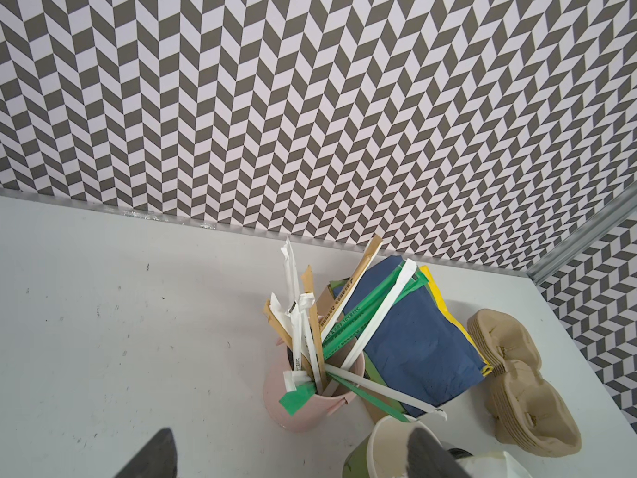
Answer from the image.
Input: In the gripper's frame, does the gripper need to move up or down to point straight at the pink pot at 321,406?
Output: down
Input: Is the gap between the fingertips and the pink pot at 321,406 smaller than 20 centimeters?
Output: no
